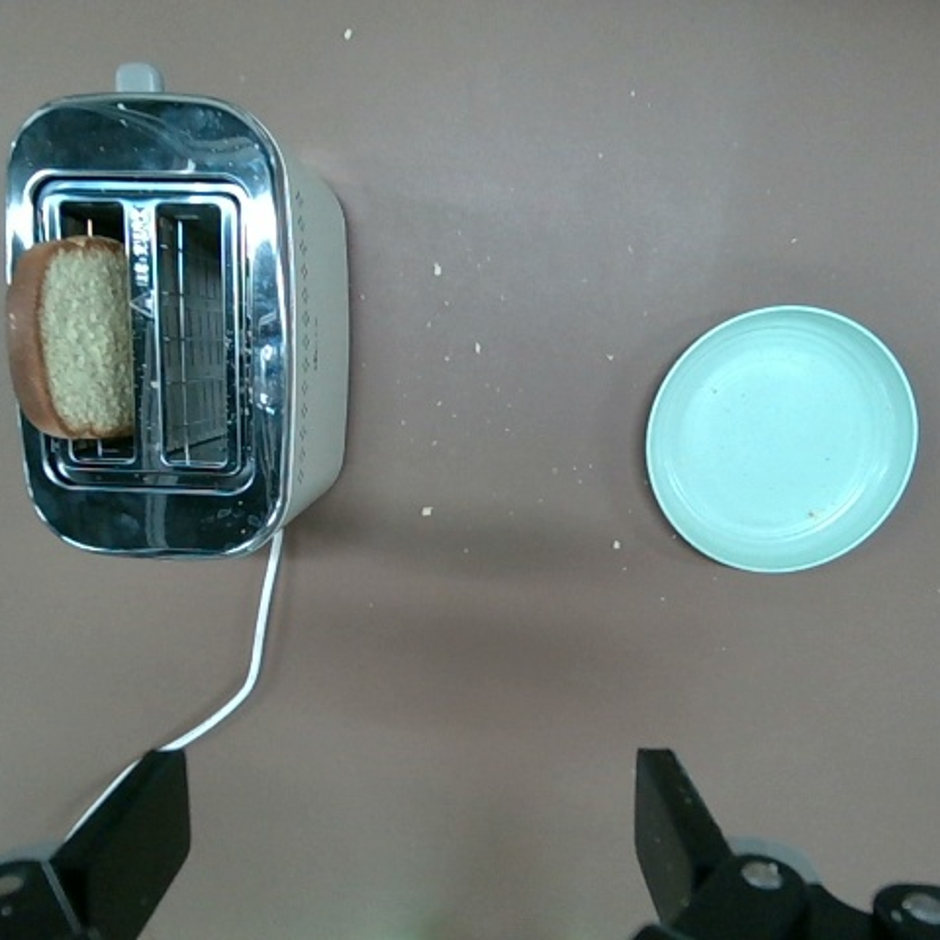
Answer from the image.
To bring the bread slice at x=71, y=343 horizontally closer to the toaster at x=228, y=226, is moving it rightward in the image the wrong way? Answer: no
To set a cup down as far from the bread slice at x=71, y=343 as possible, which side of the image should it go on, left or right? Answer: right
